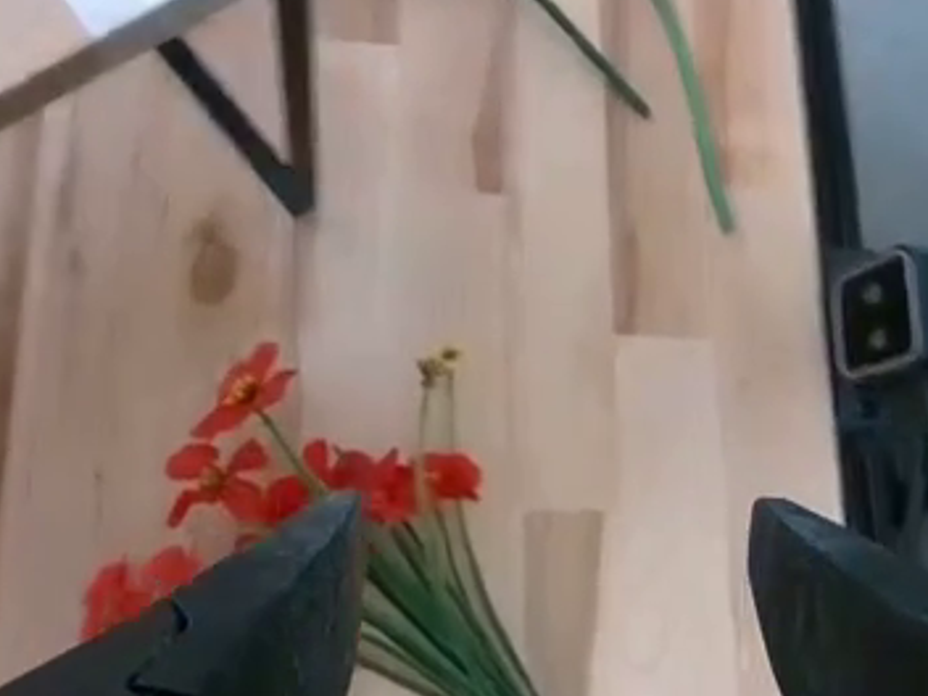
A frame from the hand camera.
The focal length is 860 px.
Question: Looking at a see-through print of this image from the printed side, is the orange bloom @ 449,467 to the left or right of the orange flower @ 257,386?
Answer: Right.

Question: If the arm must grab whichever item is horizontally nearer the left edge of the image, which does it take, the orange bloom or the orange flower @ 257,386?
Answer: The orange flower.

